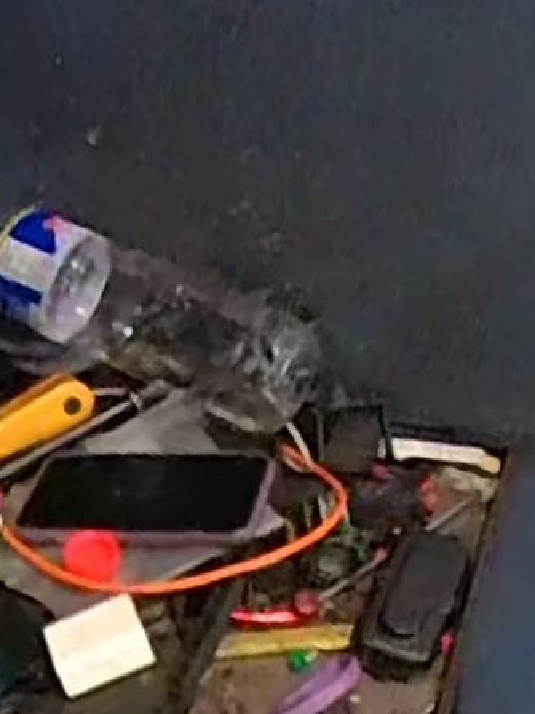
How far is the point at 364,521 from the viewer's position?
827mm

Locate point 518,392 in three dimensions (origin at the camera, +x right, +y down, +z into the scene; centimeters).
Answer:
(17.0, 2.4, 82.9)

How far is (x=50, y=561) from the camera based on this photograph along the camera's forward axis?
2.275 feet

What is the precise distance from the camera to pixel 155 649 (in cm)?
63.6

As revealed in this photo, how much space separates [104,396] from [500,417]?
0.277m

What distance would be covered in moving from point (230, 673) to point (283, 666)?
0.107ft

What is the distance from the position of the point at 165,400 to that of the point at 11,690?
234mm

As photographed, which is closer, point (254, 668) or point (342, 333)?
point (254, 668)

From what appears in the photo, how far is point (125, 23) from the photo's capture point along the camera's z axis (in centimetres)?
72.4

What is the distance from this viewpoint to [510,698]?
104.2 centimetres

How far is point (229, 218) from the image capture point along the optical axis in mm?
807

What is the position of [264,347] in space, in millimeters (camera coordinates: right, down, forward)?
(-2, -6, 749)

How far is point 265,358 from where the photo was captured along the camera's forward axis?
75.2 centimetres

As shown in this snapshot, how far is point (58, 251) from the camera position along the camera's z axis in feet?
2.571

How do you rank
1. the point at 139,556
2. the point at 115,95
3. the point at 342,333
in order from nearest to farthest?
the point at 139,556, the point at 115,95, the point at 342,333

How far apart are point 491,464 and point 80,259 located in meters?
0.317

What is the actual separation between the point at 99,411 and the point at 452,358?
241 millimetres

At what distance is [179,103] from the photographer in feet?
2.449

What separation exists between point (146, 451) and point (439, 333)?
21.0 cm

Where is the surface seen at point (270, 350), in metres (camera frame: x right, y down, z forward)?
(0.002, -0.004, 0.752)

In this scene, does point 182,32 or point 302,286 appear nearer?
point 182,32

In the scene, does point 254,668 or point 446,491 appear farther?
point 446,491

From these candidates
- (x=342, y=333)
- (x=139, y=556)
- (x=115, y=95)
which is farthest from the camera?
(x=342, y=333)
